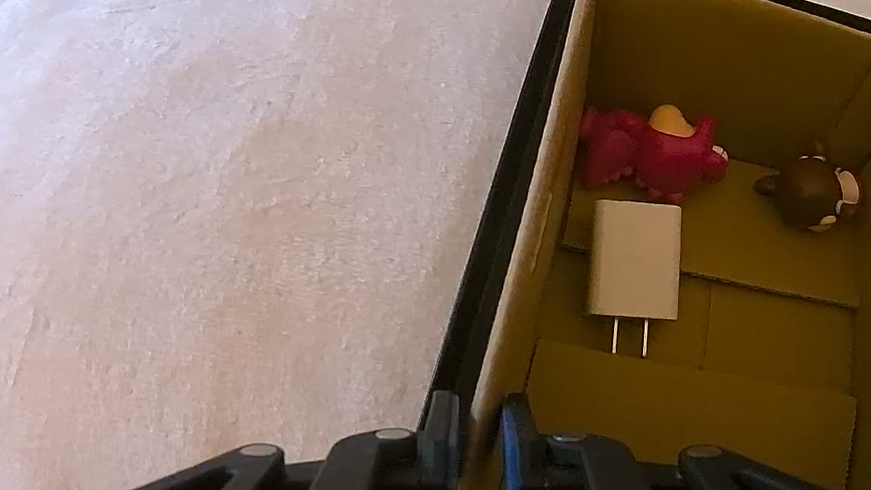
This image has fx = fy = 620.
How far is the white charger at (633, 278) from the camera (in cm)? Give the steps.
Physical size ≈ 3.4 cm
Opposite edges: (590, 276), (678, 281)
Apparent size = √((678 - 590)² + (281 - 276)²) = 88 px
Depth = focal length × physical size / apparent size = 620 × 3.4 / 88 = 24.0 cm
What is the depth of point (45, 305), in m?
0.267
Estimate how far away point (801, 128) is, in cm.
23.5
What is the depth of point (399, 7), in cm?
33.8
